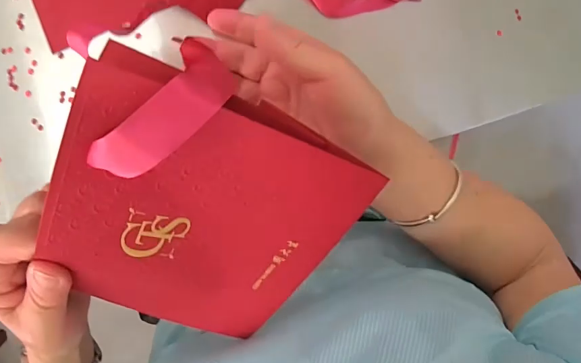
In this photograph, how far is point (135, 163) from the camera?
142 mm

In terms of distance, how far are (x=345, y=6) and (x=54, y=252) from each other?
261 millimetres

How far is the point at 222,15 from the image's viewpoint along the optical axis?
0.872 feet

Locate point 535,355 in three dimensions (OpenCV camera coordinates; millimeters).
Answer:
(137, 100, 187)

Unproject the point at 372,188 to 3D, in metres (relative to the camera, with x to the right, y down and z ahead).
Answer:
(0.038, 0.004, 0.193)

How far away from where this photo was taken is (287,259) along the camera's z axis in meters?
0.214

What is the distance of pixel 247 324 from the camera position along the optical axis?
24.1 centimetres

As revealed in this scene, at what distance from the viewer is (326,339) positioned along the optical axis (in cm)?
22.7

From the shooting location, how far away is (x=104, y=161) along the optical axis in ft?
0.457

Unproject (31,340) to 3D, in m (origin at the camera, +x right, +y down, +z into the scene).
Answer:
(-0.134, 0.090, 0.177)

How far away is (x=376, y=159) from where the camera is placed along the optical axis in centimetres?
25.0

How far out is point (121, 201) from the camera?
0.164 metres

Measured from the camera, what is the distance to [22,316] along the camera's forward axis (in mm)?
176
